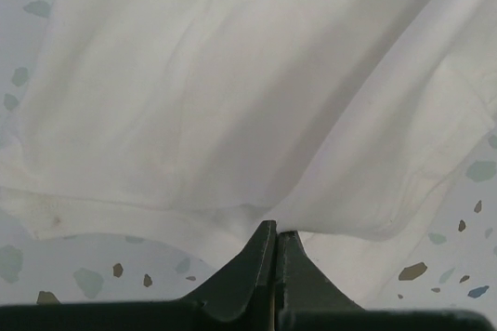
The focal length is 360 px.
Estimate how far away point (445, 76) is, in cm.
19.5
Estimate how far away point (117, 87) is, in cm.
19.6
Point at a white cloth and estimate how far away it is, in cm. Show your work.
Pixel: (221, 87)
Edges: (8, 122), (492, 122)
Size in pixels = 492 - 8 = 484 px
Physical size ≈ 27.7 cm
Distance from the camera = focal length · physical size / size in pixels = 360 · 27.7 / 484 = 20.6 cm
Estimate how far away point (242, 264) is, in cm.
9.8
